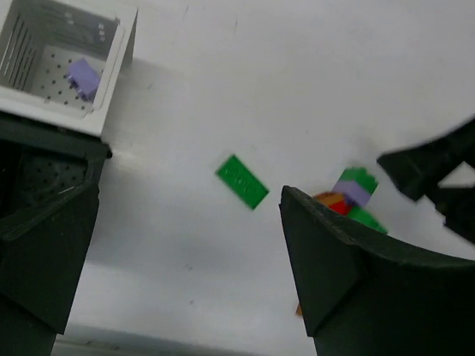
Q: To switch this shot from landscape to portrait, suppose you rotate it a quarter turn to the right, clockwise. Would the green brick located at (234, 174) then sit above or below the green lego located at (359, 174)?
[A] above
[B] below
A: [A] above
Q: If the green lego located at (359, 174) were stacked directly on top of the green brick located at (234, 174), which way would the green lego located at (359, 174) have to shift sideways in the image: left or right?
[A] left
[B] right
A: [A] left
